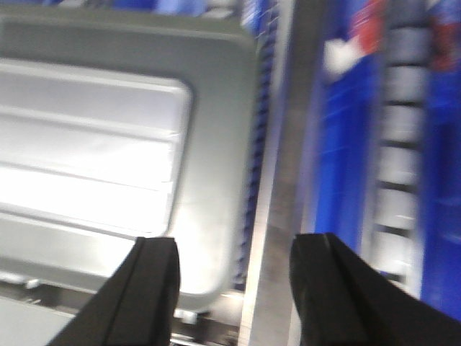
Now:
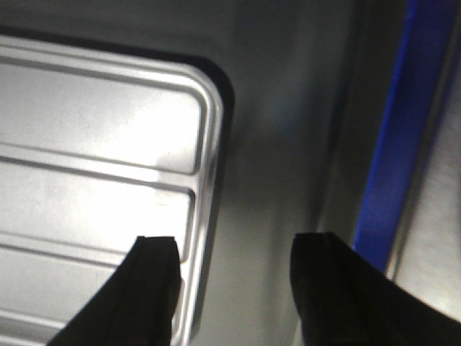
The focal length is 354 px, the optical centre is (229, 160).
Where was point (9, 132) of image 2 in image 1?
[91, 111]
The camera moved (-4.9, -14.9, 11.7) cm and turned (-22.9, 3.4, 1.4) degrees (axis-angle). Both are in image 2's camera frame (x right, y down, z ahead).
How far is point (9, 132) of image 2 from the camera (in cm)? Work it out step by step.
In image 1: (91, 111)
Lens distortion: small
Corrected for the turn = (91, 111) rotated by (22.9, -3.4, -1.4) degrees = (39, -50)
Parallax in y = -50 − 132 = -182 px
Pixels from centre = -50 − 160 = -210 px
Depth = (focal length × move down − pixels from centre × move ahead) ÷ parallax = (354 × (-14.9) − (-210) × 11.7) ÷ (-182) = (-5274.6 − (-2457)) ÷ (-182) = -2817.6 ÷ (-182) = 15.5 cm
